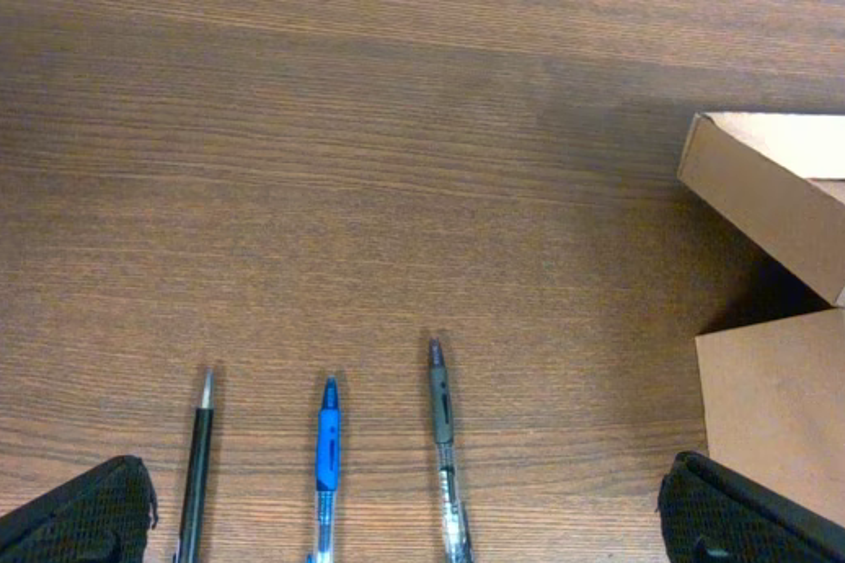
Suppose I mirror this picture across its horizontal axis. Would the black pen at (186, 557) then appear on the right or left?
Options: left | right
=> left
Suppose the blue pen at (327, 454) and the black pen at (186, 557) switched positions. On which side of the black pen at (186, 557) would the blue pen at (327, 454) then be, left or right?
Options: right | left
=> left
If the blue pen at (327, 454) were nudged slightly rightward in the image, would it get farther sideways from the grey pen at (454, 514)?
Options: yes | no
=> no
